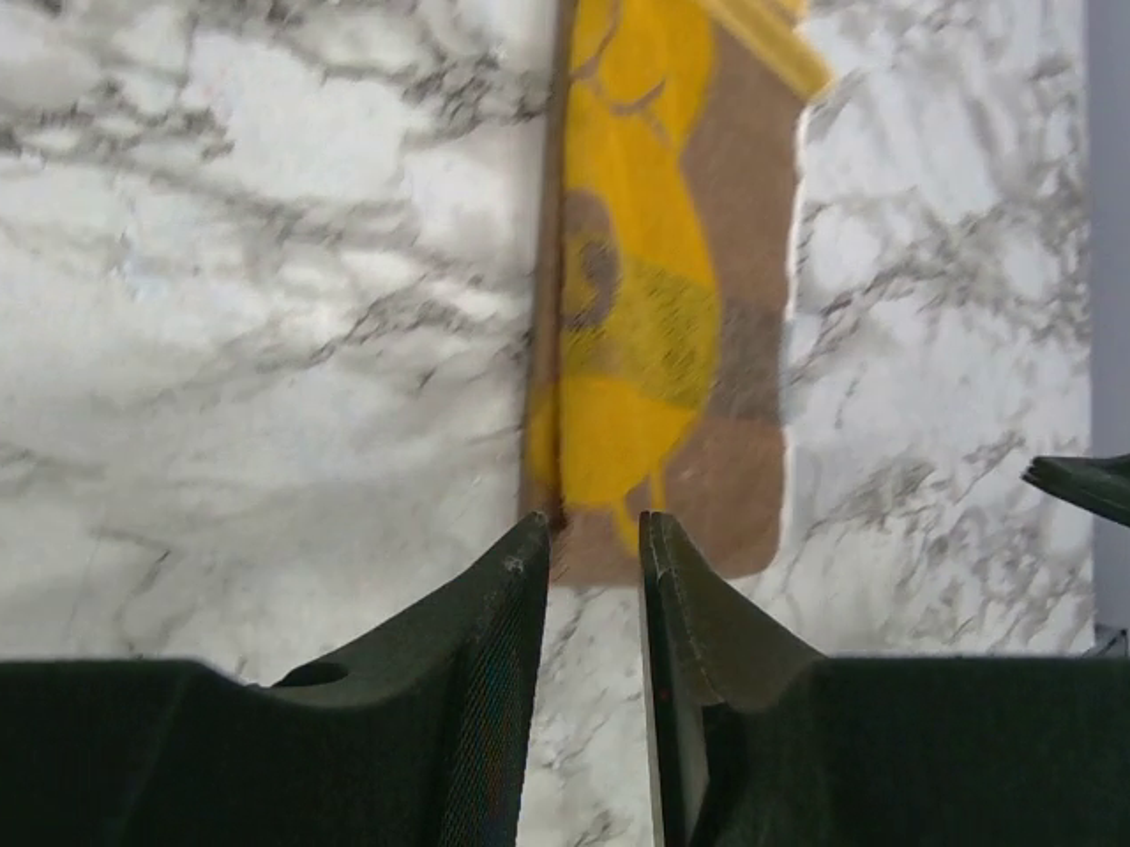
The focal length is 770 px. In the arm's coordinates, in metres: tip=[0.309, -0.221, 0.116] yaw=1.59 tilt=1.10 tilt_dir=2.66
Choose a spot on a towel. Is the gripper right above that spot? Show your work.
Towel: at (687, 83)
Spot straight below the gripper: (367, 503)
Offset right in the picture ≈ 0.113 m
Offset up in the picture ≈ 0.153 m
Picture right, in the arm's axes = (cos(yaw), sin(yaw)) = (cos(1.59), sin(1.59)) = (-0.019, 1.000)
Picture up, in the arm's axes = (-sin(yaw), cos(yaw)) = (-1.000, -0.019)
Move = offset right · picture right + offset up · picture up = 0.113 · (-0.019, 1.000) + 0.153 · (-1.000, -0.019) = (-0.155, 0.110) m
New position = tip + move = (0.309, -0.221) + (-0.155, 0.110) = (0.154, -0.111) m
Length of the move = √((-0.155)² + 0.110²) = 0.190 m
Lined up (within 0.02 m)? 0.190 ≥ 0.02, so no
